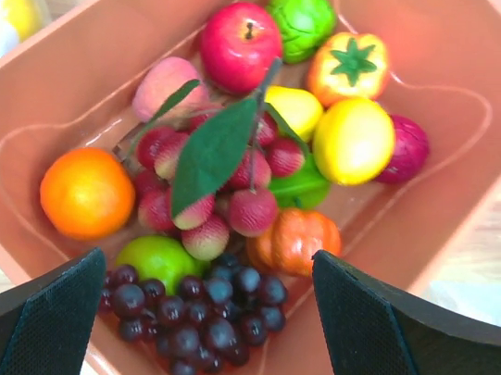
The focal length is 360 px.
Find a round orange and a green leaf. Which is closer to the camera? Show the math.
Round orange: at (86, 188), depth ≈ 26.9 cm
Green leaf: at (211, 155), depth ≈ 22.7 cm
Compare the depths: 22.7 < 26.9
Closer to the camera: green leaf
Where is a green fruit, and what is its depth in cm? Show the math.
Location: (304, 16)
Edge pixels: (279, 27), (333, 9)
Size in the image = √((333 - 279)² + (27 - 9)²) = 57 px
True size ≈ 5.7 cm
Distance = focal length × true size / size in the image = 360 × 5.7 / 57 = 36.0 cm
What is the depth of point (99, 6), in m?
0.224
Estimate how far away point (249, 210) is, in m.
0.271
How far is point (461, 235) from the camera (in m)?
0.235
